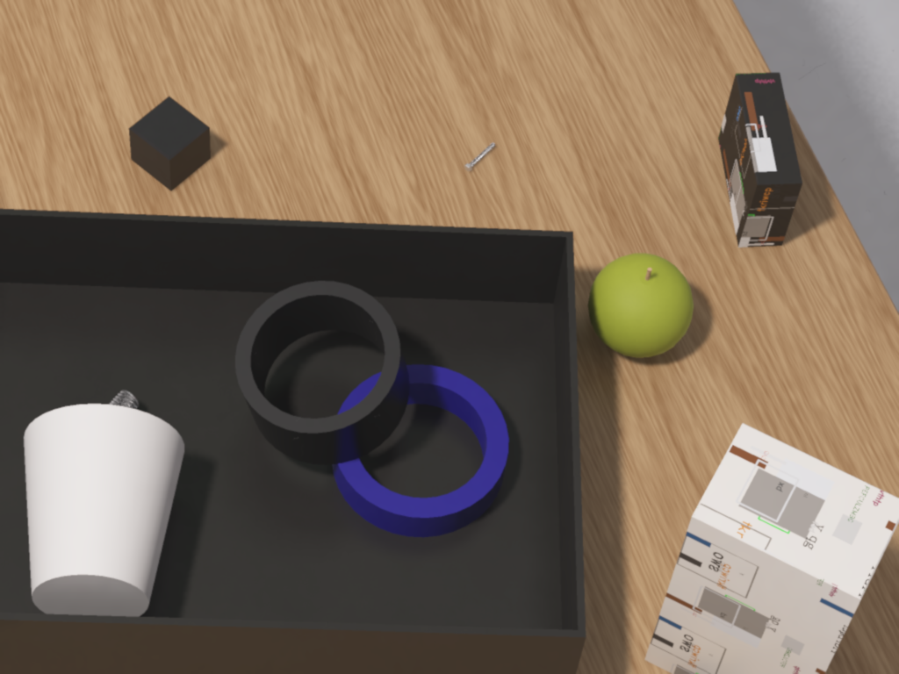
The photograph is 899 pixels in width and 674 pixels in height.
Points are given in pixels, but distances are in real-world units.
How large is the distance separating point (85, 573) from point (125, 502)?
0.046 meters

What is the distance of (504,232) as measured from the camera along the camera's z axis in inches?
54.74

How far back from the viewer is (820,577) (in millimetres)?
1173

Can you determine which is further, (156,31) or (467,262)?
(156,31)

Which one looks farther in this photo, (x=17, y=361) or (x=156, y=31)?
(x=156, y=31)

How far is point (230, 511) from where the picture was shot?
4.470 ft

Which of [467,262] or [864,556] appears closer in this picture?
[864,556]

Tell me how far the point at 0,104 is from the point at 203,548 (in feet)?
1.125

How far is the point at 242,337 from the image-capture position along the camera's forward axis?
134.2cm

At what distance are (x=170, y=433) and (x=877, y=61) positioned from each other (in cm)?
133.5

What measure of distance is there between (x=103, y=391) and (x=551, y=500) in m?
0.271

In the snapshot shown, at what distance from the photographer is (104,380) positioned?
1.403 metres

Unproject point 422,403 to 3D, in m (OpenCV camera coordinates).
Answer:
(-0.016, 0.039, 1.408)

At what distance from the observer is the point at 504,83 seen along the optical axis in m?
1.544

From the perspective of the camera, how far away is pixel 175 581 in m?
1.337

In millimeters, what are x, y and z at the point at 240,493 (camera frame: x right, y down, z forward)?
(-120, 90, 1369)

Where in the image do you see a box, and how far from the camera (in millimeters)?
(771, 564), 1185 millimeters

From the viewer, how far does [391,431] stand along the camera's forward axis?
1358 mm
